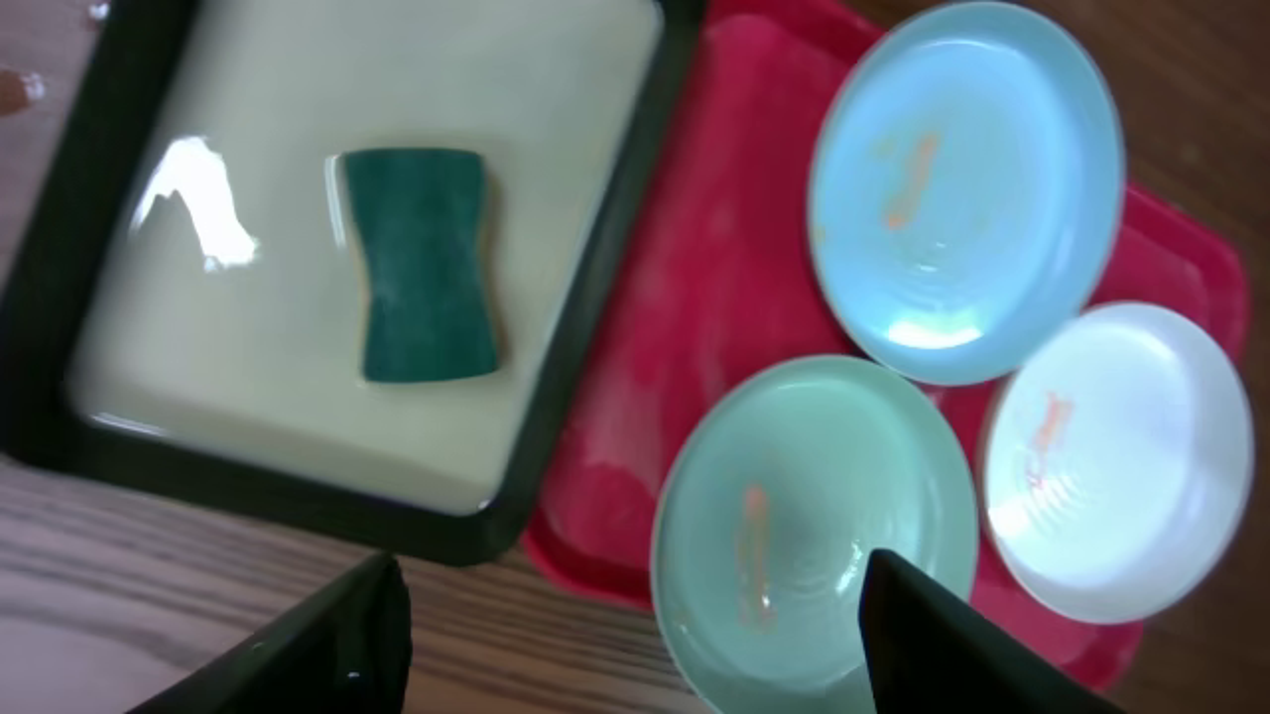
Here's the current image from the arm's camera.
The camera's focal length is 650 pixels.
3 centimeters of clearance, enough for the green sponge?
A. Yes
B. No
B

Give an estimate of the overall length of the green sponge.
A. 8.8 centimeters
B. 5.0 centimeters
A

